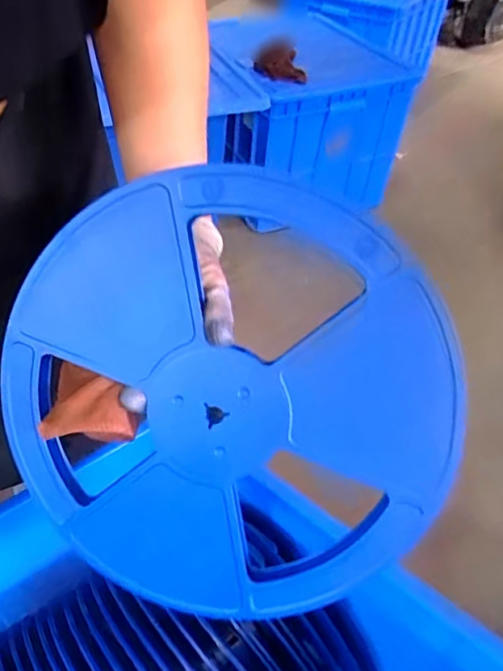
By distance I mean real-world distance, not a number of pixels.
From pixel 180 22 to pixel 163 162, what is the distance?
0.09m

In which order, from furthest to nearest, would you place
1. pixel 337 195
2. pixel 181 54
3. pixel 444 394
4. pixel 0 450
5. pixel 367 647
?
pixel 337 195
pixel 0 450
pixel 367 647
pixel 181 54
pixel 444 394

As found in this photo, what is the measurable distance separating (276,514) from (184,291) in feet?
0.98

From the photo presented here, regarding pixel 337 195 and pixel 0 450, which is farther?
pixel 337 195

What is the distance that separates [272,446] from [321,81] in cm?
145.6

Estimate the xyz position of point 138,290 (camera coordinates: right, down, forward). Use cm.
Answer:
(-8.0, -2.9, 37.7)

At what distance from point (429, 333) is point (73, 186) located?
1.151ft

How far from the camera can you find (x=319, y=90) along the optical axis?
1.61m

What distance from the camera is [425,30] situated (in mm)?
2457

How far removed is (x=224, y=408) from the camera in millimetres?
380

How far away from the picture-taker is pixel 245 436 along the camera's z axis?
15.01 inches

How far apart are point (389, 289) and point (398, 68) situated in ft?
4.96

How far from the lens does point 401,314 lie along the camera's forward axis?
36.9 cm

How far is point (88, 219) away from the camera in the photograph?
37.2 centimetres

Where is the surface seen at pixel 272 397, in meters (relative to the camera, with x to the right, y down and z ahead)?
(0.013, 0.045, 0.374)

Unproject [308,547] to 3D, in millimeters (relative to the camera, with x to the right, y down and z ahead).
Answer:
(57, 219, 539)

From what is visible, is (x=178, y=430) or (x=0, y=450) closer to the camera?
(x=178, y=430)

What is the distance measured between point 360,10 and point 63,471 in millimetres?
2328

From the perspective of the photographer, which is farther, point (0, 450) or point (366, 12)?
point (366, 12)

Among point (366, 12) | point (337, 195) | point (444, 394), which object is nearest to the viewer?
point (444, 394)

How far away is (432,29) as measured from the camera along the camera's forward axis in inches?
98.82

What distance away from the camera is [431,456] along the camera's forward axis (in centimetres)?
36.9

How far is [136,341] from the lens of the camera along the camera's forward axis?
0.38 m
